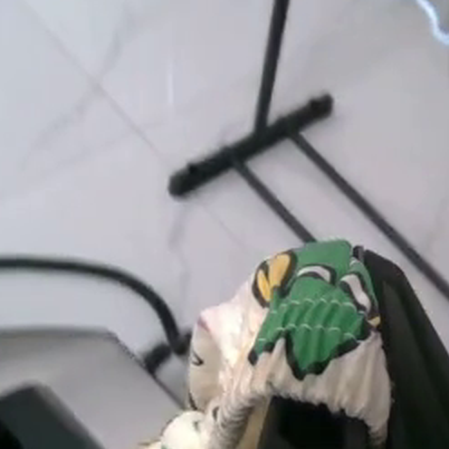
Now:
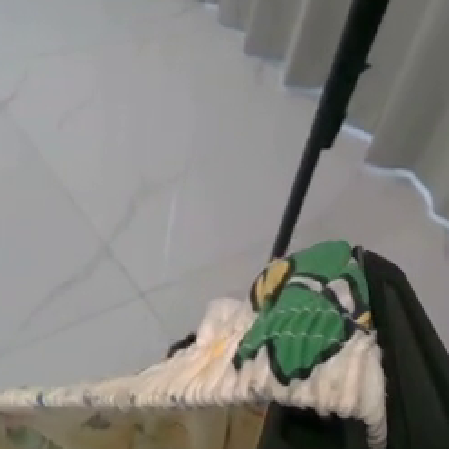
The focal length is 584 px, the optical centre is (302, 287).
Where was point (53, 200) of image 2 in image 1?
[35, 40]
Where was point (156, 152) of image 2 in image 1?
out of view
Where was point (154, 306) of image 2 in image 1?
[151, 141]
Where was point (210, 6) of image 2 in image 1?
out of view
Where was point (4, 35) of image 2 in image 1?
out of view
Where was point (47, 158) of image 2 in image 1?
out of view
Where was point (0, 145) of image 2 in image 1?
out of view
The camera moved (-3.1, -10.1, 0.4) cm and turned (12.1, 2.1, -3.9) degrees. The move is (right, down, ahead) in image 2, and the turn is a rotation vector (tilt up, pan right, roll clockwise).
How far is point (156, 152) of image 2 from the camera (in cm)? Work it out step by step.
Same point in image 1: out of view, so can't triangulate
Estimated depth ≈ 140.0 cm
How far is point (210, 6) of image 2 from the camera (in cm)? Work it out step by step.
Same point in image 1: out of view, so can't triangulate
Estimated depth ≈ 184.6 cm
